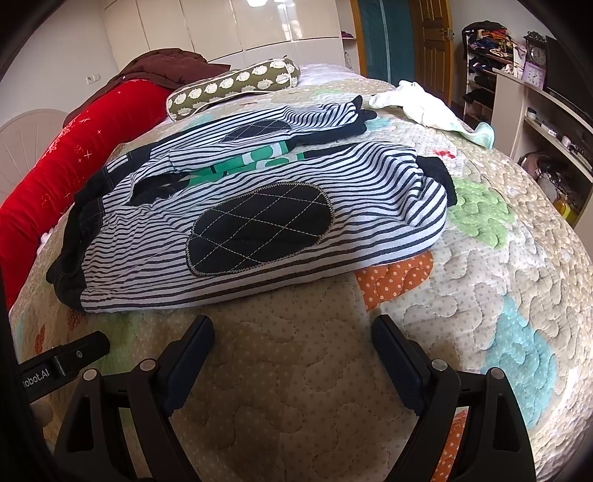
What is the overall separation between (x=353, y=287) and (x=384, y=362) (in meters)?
0.044

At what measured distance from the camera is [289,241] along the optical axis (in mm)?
136

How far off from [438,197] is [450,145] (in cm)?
13.8

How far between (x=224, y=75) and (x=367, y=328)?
0.704 m

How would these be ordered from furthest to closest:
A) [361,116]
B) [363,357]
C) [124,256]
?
1. [361,116]
2. [124,256]
3. [363,357]

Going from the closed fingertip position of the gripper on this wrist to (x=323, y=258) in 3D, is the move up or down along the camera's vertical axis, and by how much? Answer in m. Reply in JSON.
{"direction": "up", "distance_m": 0.034}

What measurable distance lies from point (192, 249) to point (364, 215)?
12.1 cm

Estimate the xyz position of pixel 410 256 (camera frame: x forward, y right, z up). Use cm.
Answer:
(12.0, 6.8, -0.1)

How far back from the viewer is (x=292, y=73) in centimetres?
46.9

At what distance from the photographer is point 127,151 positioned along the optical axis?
1.508 feet

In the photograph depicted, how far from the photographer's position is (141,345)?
114 millimetres

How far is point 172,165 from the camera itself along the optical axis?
217mm

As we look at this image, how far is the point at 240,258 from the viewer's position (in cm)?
13.8

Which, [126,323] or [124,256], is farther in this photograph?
[124,256]

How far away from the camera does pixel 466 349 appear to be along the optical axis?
0.083 meters

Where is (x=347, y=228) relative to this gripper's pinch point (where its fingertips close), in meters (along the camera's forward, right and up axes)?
(0.002, 0.031, 0.052)

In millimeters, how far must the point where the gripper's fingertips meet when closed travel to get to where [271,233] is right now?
55

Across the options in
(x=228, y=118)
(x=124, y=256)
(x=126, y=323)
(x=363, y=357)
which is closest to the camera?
(x=363, y=357)

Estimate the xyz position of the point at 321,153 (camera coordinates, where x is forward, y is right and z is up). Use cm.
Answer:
(19.8, 2.7, 9.5)

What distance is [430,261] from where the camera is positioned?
4.61 inches

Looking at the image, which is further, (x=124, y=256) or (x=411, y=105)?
(x=411, y=105)

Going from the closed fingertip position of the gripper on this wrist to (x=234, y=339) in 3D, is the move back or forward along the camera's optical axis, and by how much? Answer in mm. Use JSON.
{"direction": "back", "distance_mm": 19}

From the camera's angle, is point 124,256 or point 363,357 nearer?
point 363,357

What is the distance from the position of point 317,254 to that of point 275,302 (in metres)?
0.034

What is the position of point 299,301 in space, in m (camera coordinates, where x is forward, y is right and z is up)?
(0.117, 0.004, -0.024)

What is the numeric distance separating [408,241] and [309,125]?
0.208m

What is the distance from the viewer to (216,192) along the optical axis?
0.630 ft
